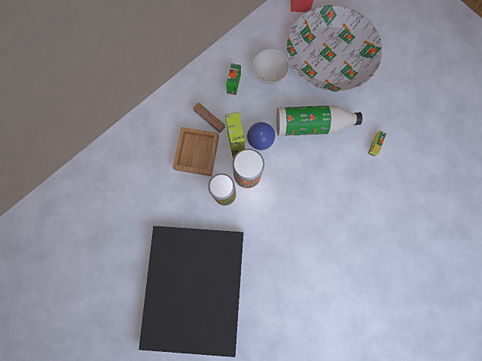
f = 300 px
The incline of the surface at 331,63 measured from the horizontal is 0°.
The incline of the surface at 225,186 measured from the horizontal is 0°.
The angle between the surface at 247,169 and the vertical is 90°.
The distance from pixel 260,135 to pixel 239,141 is 8 centimetres.
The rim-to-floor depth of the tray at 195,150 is 2 centimetres.
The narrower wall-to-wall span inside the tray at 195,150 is 7 centimetres.
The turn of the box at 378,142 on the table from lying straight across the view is 66°.
